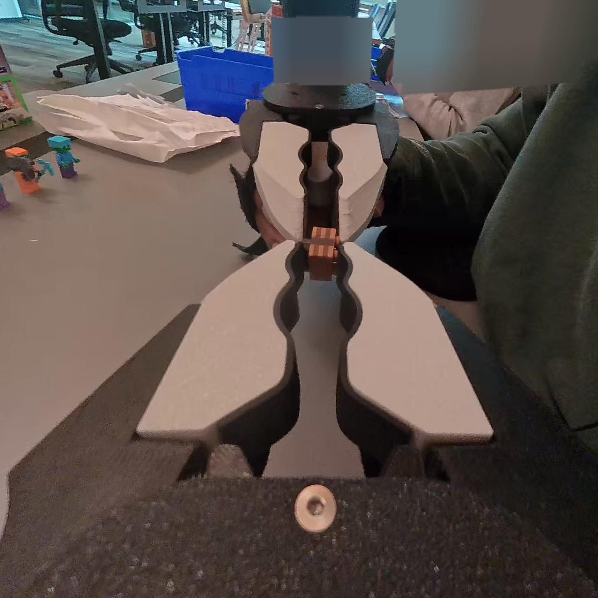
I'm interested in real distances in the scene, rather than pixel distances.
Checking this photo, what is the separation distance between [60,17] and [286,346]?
12.795ft

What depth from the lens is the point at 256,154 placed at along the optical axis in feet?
0.558

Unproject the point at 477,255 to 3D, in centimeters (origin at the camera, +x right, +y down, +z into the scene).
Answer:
(15.9, -4.0, 28.9)

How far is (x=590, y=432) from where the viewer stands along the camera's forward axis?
184 mm

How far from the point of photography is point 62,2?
267.6 centimetres

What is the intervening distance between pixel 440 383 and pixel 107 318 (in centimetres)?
25.6

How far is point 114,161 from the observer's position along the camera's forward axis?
45.3 cm

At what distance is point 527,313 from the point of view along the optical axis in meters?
0.237

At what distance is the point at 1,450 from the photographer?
0.639 ft

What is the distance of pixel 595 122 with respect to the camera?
19.5 cm

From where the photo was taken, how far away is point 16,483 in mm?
171

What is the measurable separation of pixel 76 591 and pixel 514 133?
42.3 centimetres

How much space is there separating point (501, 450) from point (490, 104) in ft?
2.981

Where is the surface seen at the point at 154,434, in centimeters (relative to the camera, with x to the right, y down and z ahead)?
(-2.6, 2.4, 6.6)

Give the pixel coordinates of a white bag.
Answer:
[134,124]
